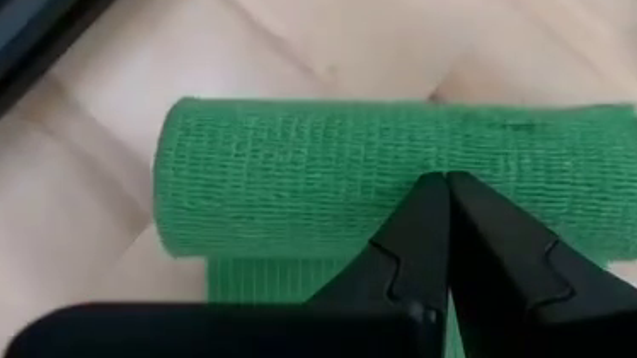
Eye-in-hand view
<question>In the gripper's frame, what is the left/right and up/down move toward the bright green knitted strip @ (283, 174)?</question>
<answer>3.4cm left, 0.2cm up</answer>
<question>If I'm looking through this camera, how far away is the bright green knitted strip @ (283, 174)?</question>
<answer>11.5cm</answer>
